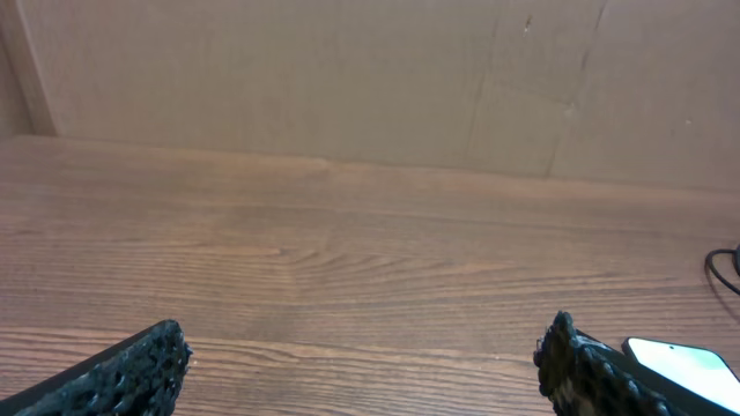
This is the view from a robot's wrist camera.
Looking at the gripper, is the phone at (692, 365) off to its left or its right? right
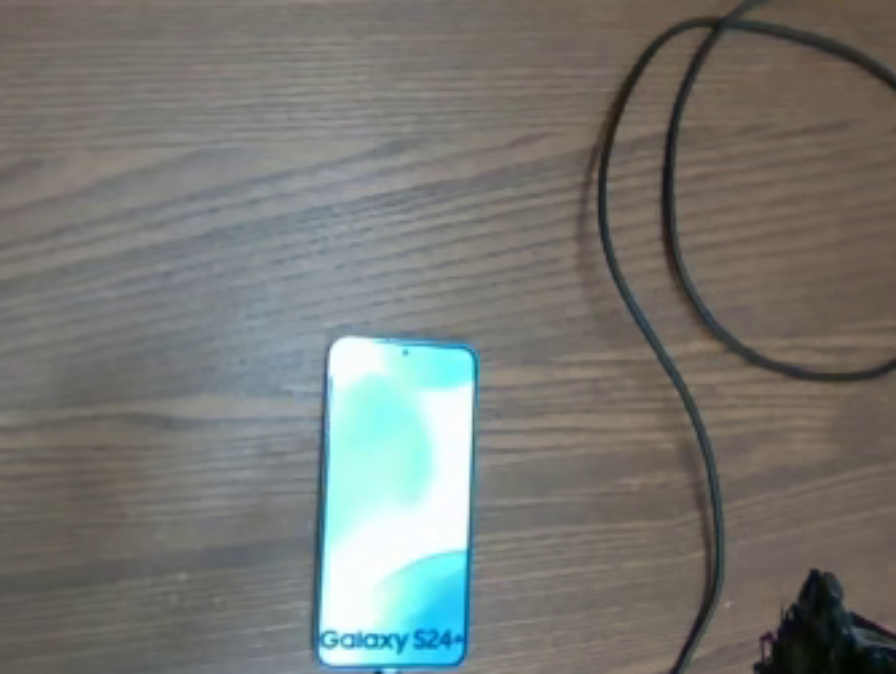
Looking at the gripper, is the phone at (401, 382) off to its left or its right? right
